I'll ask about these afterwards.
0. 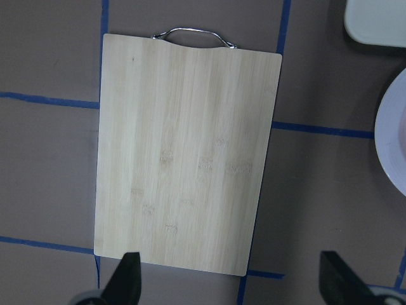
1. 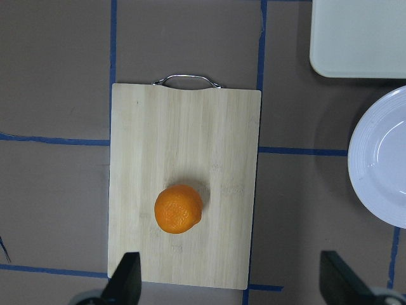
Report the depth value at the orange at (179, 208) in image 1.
~420 millimetres

